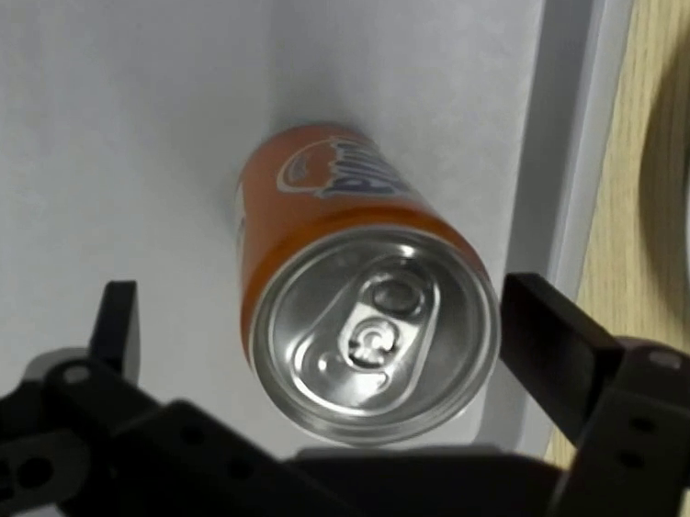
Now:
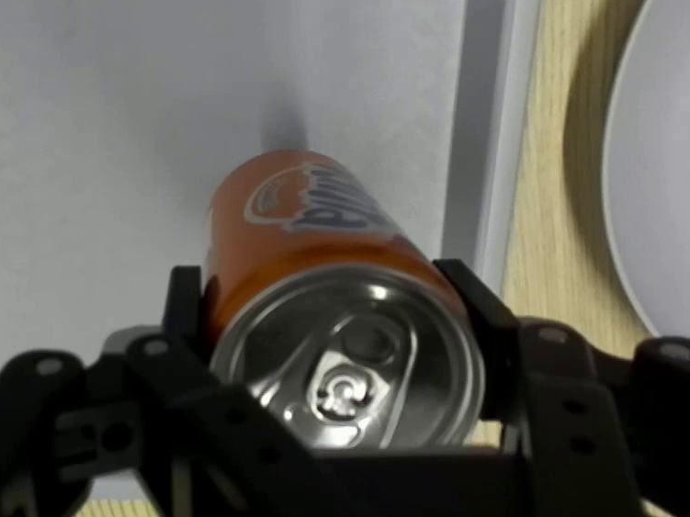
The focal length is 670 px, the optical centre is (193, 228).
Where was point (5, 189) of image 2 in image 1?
[29, 214]
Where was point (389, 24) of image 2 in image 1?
[455, 40]
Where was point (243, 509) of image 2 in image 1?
on the gripper
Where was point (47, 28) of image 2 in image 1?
[78, 40]
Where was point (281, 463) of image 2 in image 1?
on the gripper
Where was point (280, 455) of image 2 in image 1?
on the gripper
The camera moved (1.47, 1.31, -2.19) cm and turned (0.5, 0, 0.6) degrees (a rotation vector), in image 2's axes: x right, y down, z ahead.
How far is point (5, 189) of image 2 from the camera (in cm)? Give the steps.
Same point in image 1: (29, 214)
Lens distortion: small
Without the rotation = (29, 214) rotated by (-0.5, 0, -0.6) degrees = (29, 222)
Shift in y = 222 - 189 = 33 px
Pixels from centre = 222 - 228 = -6 px
Depth = (focal length · move down - pixels from centre · move ahead) / shift = (670 · 1.31 - (-6) · (-2.19)) / 33 = (877.7 - 13.14) / 33 = 864.56 / 33 = 26.2 cm
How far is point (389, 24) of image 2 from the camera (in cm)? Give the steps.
Same point in image 1: (455, 40)
Lens distortion: small
Without the rotation = (455, 40) rotated by (-0.5, 0, -0.6) degrees = (452, 44)
Shift in x = 452 - 389 = 63 px
Pixels from centre = 452 - 193 = 259 px
Depth = (focal length · move right - pixels from centre · move ahead) / shift = (670 · 1.47 - 259 · (-2.19)) / 63 = (984.9 - (-567.21)) / 63 = 1552.11 / 63 = 24.6 cm
